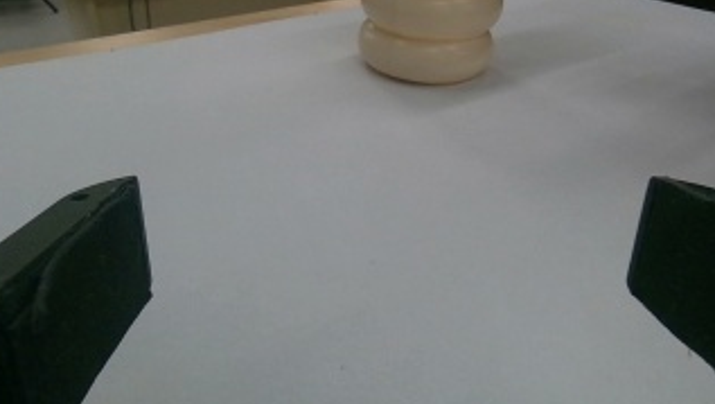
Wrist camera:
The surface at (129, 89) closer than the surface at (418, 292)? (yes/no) No
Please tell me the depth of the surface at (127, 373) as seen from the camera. ~15.9 cm
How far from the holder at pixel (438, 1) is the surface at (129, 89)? ~21.8 cm
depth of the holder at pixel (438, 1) ~32.1 cm
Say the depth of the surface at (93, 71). ~34.9 cm
